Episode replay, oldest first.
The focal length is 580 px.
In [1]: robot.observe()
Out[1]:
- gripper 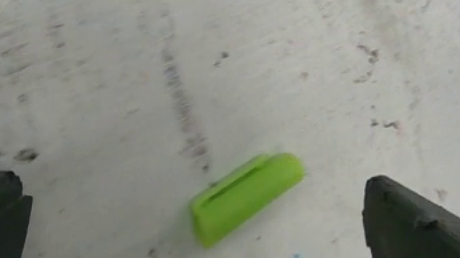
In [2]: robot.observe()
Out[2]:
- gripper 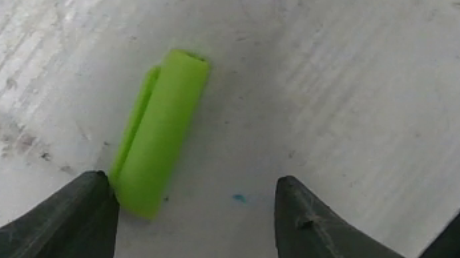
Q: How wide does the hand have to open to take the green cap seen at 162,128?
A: about 0.6 inches
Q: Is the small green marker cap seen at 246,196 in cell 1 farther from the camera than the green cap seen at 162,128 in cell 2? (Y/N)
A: Y
